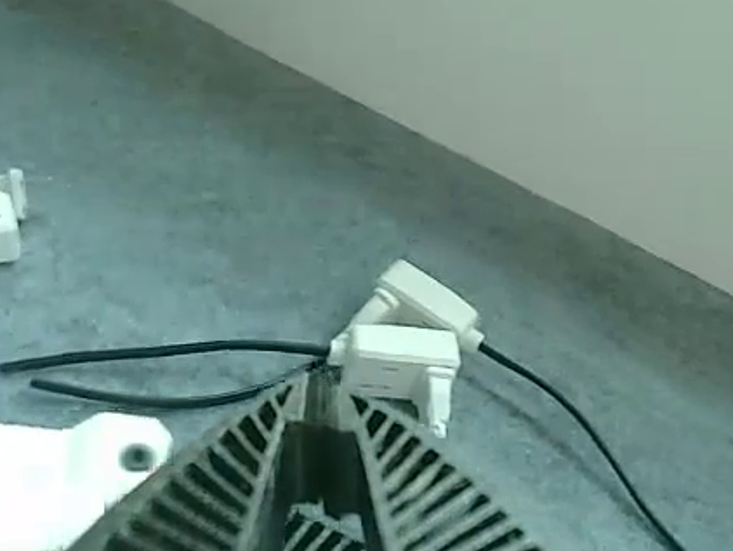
Prompt: Length of the straight line joining point (450, 49) and point (51, 145) in cm? Leave out the unit.
Response: 25.0

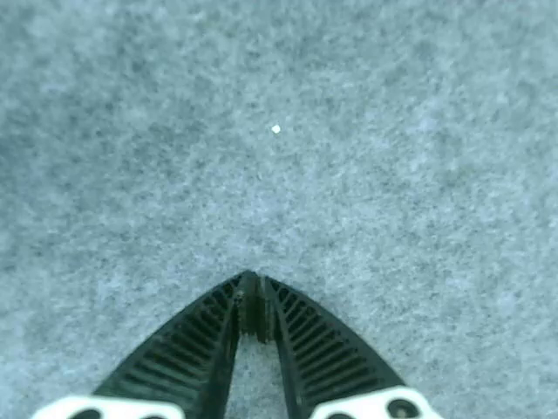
Prompt: Length of the straight line joining point (408, 312) and point (411, 168) in cm? Leave out the unit.
Response: 5.3

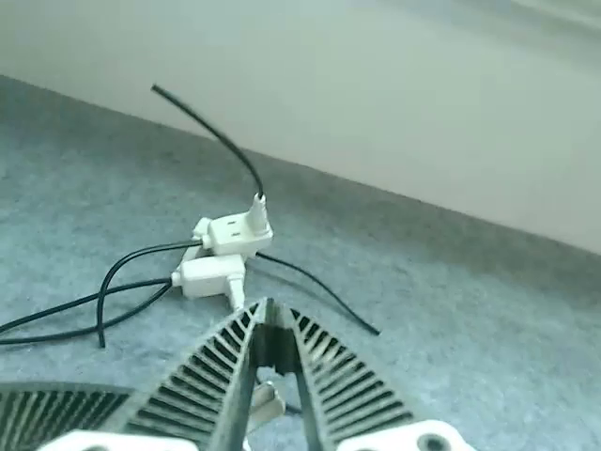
Prompt: Length of the straight line joining point (532, 217) and point (25, 241) in cm? Leave out the unit.
Response: 52.7

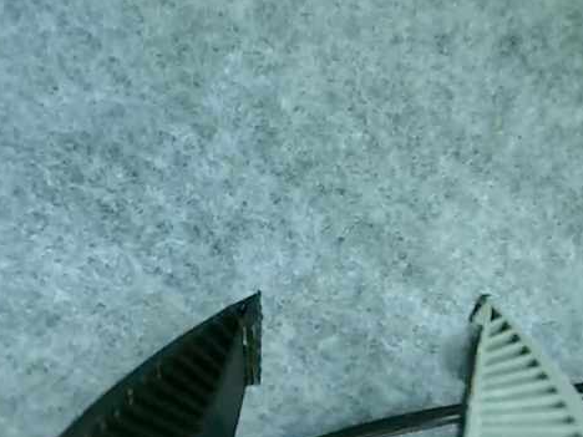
Prompt: Length of the straight line joining point (24, 305) and point (522, 283) in cm? Leave out the unit.
Response: 11.9

